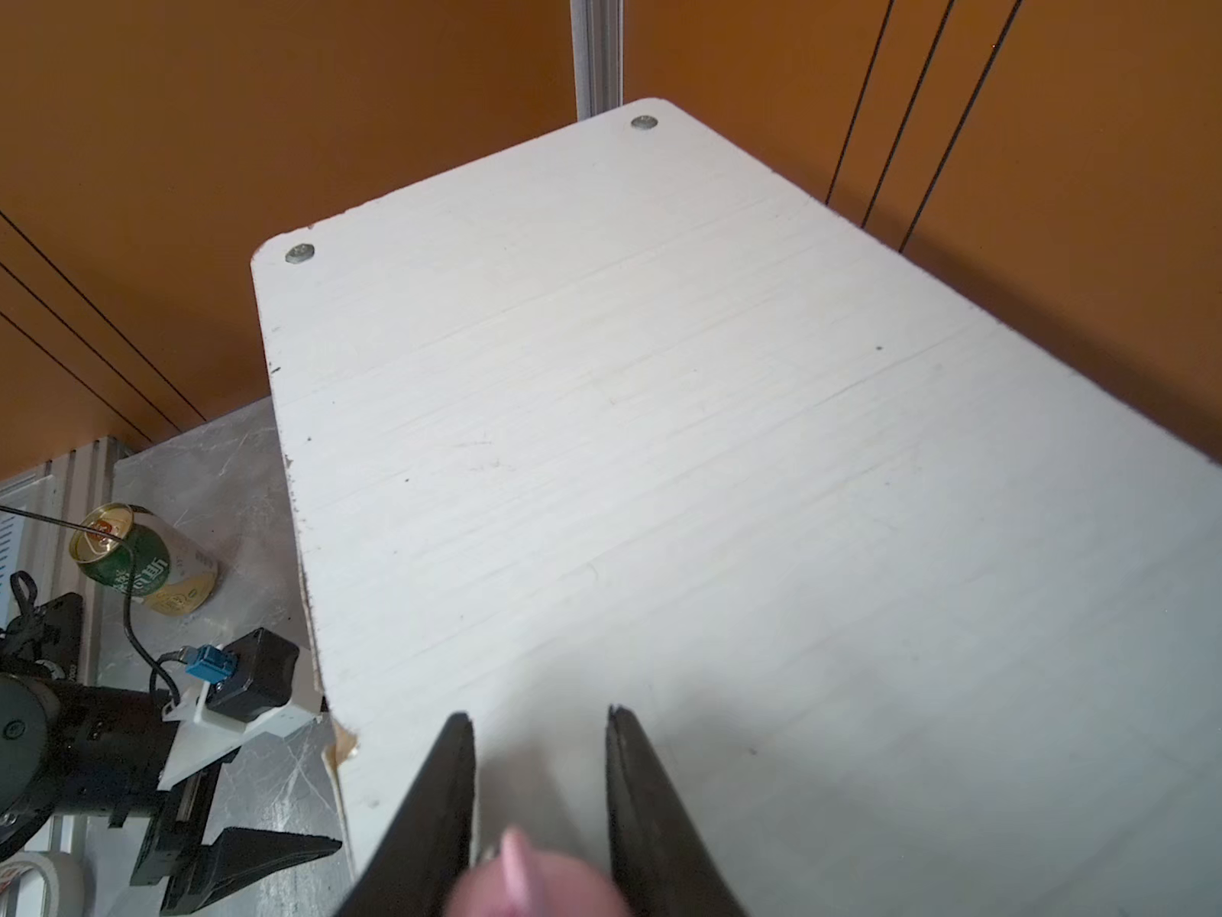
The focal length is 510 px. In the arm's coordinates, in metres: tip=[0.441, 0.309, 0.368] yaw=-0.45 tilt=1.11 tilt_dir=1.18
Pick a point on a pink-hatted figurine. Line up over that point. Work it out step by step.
Pink-hatted figurine: pixel (522, 868)
Spot straight below the gripper: (547, 747)
Gap right in the image ≈ 0.002 m
Gap up in the image ≈ -0.017 m
Image right, in the arm's axes = (cos(yaw), sin(yaw)) = (cos(-0.45), sin(-0.45)) = (0.900, -0.435)
Image up, in the arm's axes = (-sin(yaw), cos(yaw)) = (0.435, 0.900)
Move = gap right × image right + gap up × image up = 0.002 × (0.900, -0.435) + (-0.017) × (0.435, 0.900) = (-0.006, -0.016) m
Target = tip + move = (0.441, 0.309) + (-0.006, -0.016) = (0.435, 0.293) m
Distance to move = √((-0.006)² + (-0.016)²) = 0.017 m
Lined up to begin with (within 0.02 m)? 0.017 < 0.02, so yes
